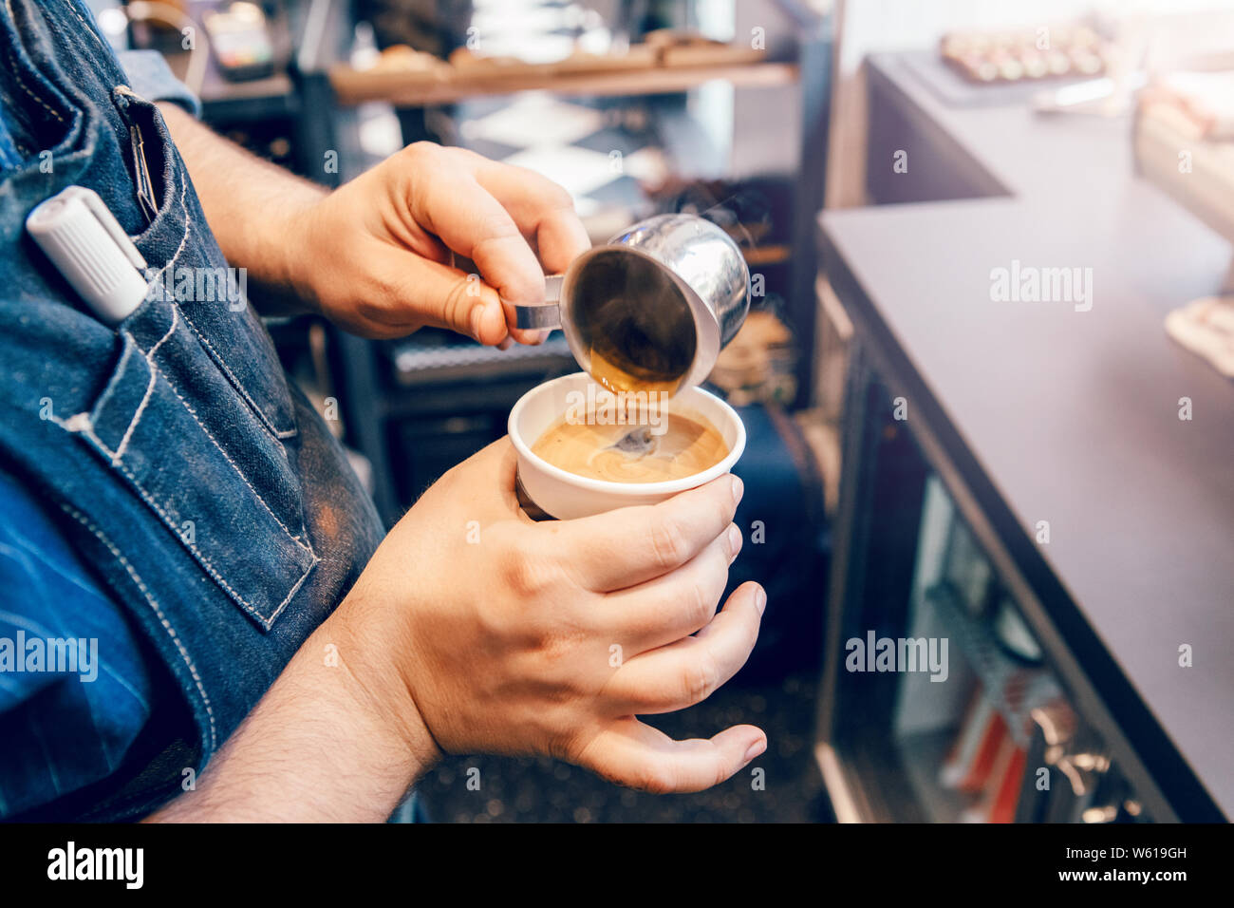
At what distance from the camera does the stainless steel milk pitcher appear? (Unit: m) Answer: 0.462 m
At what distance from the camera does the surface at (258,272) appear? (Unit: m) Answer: 0.558 m
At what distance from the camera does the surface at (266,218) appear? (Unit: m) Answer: 0.554 m
